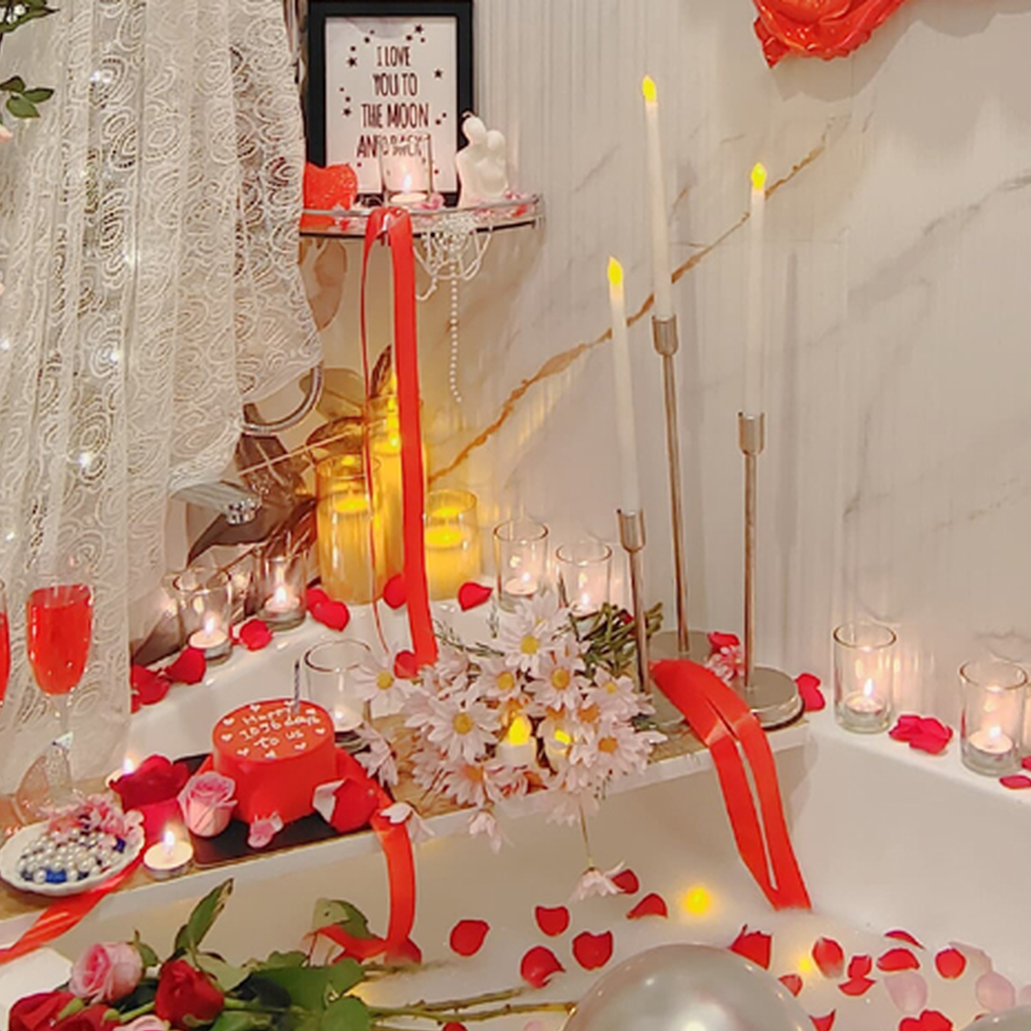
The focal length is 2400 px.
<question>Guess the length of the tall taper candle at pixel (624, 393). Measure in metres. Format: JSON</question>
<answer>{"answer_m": 0.23}</answer>
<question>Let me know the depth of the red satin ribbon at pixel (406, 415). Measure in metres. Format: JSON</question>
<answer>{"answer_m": 2.16}</answer>
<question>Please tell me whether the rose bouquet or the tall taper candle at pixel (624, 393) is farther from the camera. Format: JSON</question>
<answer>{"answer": "tall taper candle"}</answer>
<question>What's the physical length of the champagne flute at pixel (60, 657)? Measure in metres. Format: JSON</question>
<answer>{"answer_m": 0.20}</answer>
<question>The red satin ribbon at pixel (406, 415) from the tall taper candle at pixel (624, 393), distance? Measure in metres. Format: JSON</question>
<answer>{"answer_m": 0.20}</answer>
